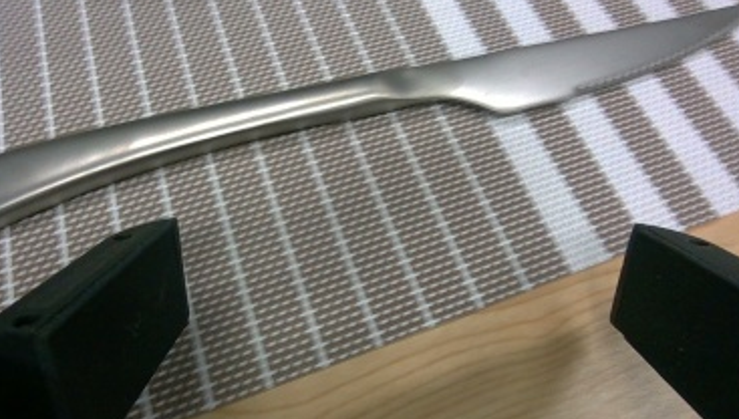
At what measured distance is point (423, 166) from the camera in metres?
0.118

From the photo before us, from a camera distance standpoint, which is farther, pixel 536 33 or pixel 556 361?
pixel 536 33

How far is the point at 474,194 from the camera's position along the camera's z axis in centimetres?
11.5

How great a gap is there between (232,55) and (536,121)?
0.296 ft

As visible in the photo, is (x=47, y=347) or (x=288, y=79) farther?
(x=288, y=79)

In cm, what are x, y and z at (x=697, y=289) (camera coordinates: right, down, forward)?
(5.1, 1.2, 6.8)

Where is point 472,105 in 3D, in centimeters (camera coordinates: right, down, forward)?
(2.9, -2.9, 12.6)

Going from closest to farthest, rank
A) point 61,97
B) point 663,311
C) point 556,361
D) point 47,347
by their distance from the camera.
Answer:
point 47,347, point 663,311, point 556,361, point 61,97

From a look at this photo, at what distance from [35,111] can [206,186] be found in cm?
5.4

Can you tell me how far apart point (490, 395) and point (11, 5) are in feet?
0.573

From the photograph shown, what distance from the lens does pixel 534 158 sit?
12.1cm

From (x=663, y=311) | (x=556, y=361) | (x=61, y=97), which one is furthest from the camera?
(x=61, y=97)

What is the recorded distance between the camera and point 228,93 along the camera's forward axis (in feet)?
0.405

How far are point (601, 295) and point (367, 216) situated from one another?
60mm

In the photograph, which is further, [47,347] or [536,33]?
[536,33]

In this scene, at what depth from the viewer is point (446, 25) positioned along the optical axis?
0.138m

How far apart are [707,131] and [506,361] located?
0.300 ft

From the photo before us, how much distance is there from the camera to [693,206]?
0.117 metres

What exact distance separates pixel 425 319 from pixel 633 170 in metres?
0.072

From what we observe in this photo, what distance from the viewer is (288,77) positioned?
0.127 metres

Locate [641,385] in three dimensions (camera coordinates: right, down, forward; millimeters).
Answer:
(61, 40, 98)

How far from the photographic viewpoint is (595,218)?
11.4 centimetres

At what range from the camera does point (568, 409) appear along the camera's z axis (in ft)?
0.313
